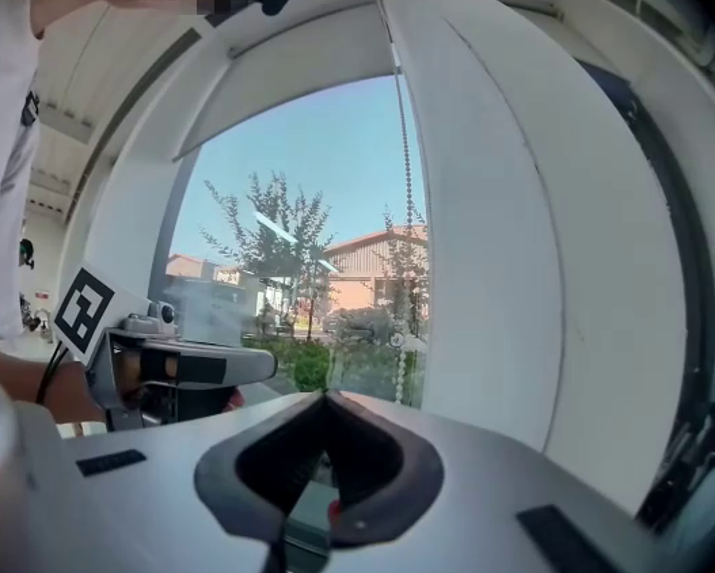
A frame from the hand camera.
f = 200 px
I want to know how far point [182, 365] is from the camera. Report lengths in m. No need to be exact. 0.10 m.
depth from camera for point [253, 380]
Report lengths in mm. 135 mm.
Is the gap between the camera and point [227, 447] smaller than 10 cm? Yes.
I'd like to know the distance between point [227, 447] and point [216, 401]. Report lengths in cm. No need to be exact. 15 cm.
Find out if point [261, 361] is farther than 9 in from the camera No.
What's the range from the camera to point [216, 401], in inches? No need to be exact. 6 in.
